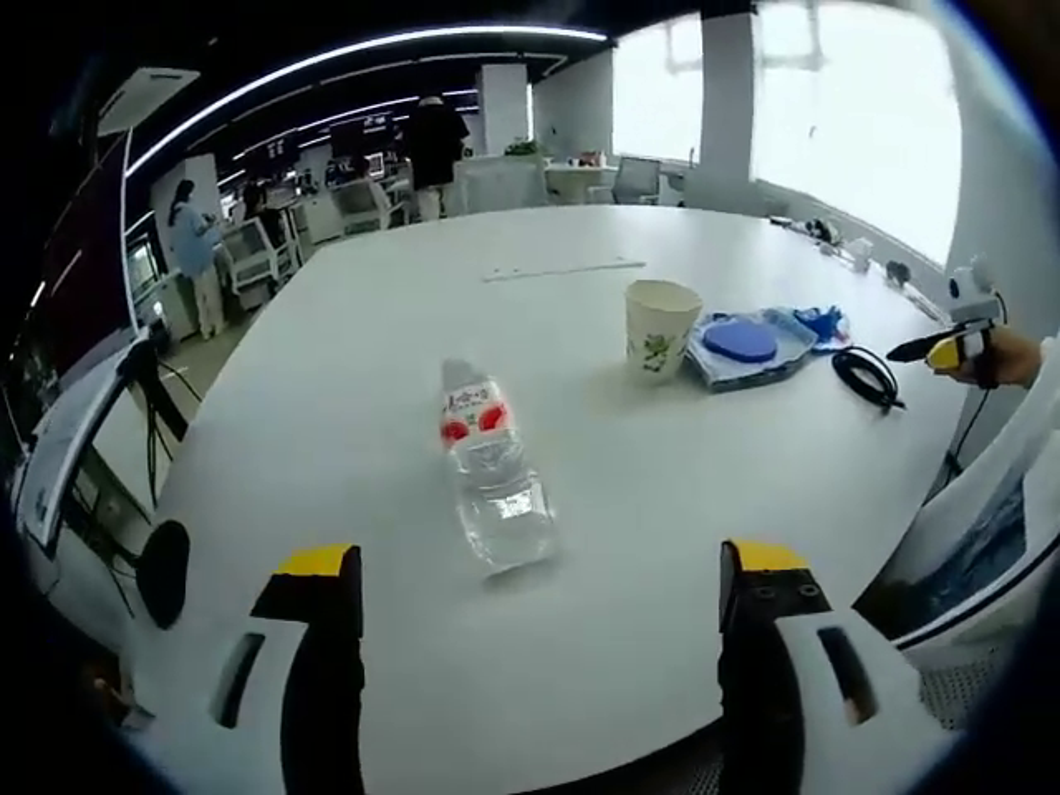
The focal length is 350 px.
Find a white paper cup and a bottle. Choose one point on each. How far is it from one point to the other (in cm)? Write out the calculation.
White paper cup: pixel (653, 330), depth ≈ 28.3 cm
Bottle: pixel (502, 504), depth ≈ 18.3 cm
Difference across the image ≈ 16.3 cm
Depth difference = 28.3 − 18.3 = 10.0 cm
Straight-line distance = √(difference across the image² + depth difference²) = √(16.3² + 10.0²) = 19.1 cm
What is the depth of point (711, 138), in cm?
224.2
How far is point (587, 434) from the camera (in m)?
0.275
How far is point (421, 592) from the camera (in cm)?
17.7
